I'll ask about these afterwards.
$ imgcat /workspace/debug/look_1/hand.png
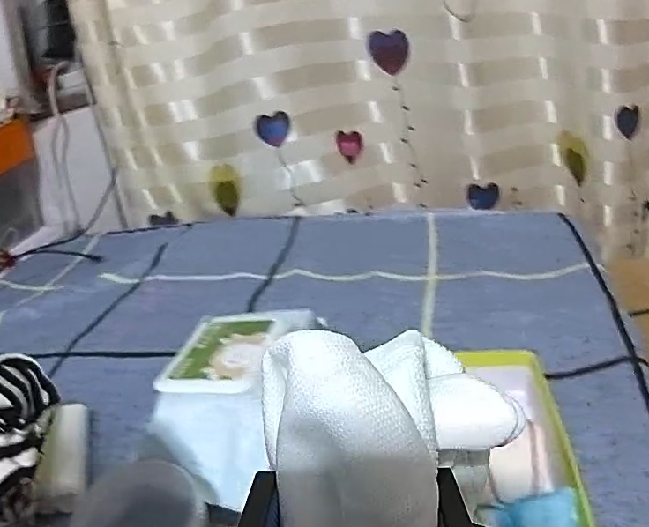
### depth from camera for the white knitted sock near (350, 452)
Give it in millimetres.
95mm.

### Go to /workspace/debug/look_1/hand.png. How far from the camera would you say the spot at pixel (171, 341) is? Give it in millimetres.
474mm.

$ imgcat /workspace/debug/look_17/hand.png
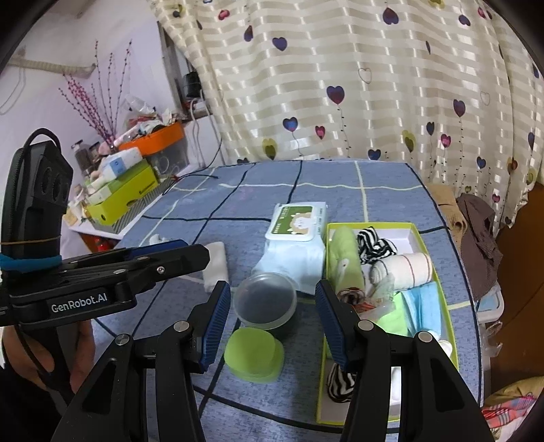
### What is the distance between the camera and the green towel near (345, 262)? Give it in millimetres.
237mm.

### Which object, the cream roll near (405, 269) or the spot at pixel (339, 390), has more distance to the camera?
The cream roll near (405, 269).

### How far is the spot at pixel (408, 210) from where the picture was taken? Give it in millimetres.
359mm.

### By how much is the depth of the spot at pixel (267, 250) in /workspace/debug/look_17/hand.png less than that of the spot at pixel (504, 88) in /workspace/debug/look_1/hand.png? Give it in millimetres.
383mm.

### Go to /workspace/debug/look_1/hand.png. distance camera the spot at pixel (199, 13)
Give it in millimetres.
666mm.

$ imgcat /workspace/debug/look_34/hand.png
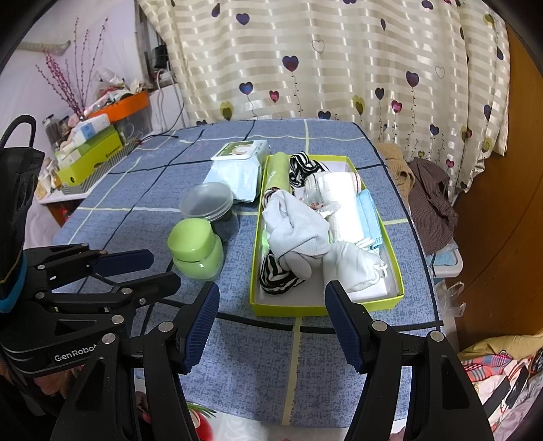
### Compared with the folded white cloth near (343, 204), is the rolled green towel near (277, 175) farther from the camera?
Yes.

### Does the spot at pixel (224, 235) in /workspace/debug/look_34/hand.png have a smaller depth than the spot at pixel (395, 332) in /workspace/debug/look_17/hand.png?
No.

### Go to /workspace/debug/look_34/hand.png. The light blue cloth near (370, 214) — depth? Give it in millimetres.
239mm.

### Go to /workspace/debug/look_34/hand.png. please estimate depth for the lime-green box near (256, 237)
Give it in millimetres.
235mm.

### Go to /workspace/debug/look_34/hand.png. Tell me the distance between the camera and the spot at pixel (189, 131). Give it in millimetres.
641mm.

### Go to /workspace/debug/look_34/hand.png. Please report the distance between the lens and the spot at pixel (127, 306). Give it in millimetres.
94mm.

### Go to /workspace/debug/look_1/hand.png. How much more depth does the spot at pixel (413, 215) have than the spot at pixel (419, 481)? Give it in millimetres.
578mm.

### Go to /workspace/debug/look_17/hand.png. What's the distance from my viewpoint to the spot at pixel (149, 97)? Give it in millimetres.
695mm.

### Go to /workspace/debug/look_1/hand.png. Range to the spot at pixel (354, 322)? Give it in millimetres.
466mm.

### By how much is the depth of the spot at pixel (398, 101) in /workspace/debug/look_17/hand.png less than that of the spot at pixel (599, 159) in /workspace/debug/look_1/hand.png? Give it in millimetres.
170mm.

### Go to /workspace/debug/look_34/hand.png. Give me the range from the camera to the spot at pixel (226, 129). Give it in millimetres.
599mm.

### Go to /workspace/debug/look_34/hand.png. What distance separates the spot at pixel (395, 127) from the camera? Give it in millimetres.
640mm.

